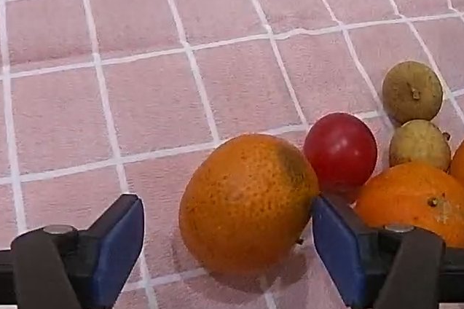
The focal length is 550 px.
Question: Mirror the photo across its vertical centre line. From the red tomato @ [340, 147], which way is the speckled orange @ [247, 200] now, right or left?
Answer: Right.

Question: If the speckled orange @ [247, 200] were moved slightly rightward in the frame, would it get farther from the red tomato @ [340, 147] in the image?
Answer: No.

